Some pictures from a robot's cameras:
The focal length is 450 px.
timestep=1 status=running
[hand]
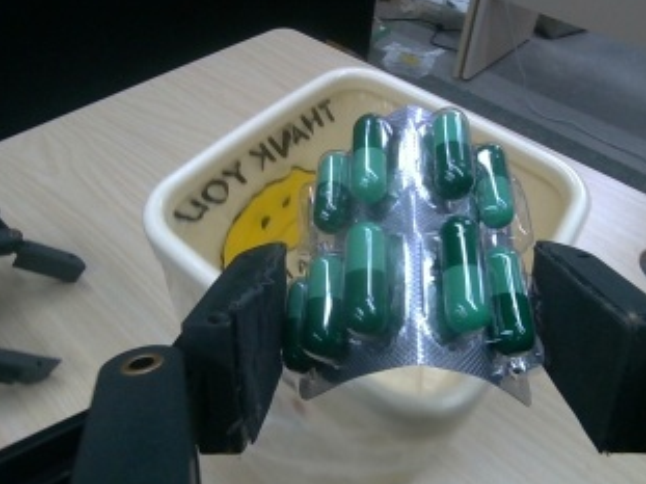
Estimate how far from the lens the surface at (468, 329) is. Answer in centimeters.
8.2 cm
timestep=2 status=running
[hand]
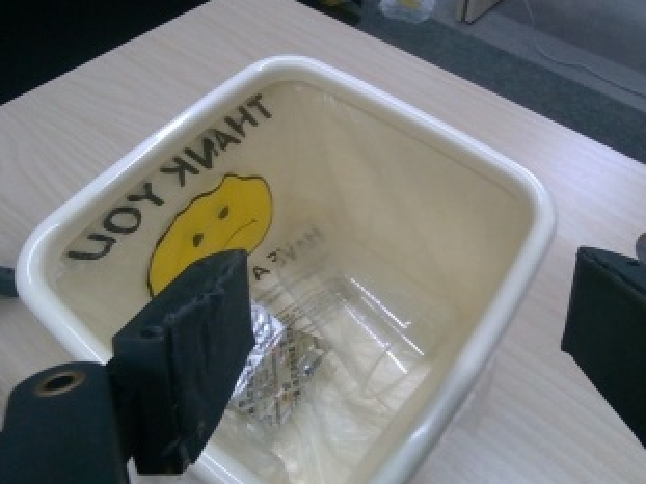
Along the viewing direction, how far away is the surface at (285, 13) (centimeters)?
52.7 cm
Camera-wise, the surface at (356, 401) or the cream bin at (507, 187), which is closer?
the cream bin at (507, 187)
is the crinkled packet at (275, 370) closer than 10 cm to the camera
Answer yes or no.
no
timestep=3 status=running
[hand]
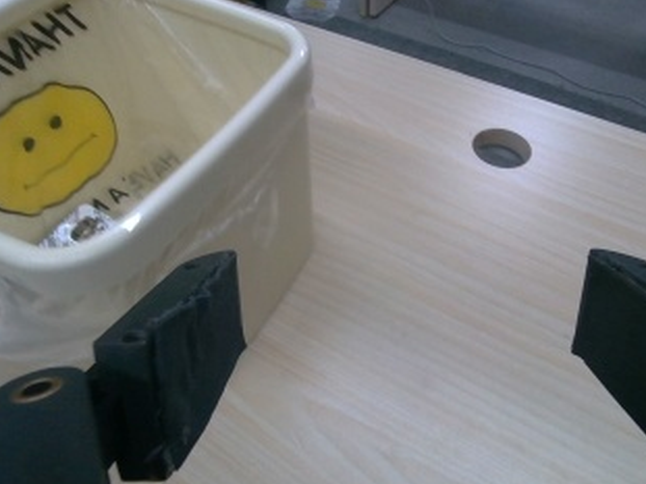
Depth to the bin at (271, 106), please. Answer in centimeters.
19.3 cm
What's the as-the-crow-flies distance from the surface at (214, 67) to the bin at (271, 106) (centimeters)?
9.4 cm
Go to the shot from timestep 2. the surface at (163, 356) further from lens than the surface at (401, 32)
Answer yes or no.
no
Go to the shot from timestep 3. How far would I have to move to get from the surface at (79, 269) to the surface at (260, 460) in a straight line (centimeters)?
15.2 cm
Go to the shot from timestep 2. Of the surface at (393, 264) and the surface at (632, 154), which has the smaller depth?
the surface at (393, 264)
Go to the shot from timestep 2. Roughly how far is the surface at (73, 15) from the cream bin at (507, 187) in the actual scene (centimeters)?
75.6 cm
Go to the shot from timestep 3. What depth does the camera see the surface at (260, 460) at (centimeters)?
24.7 cm
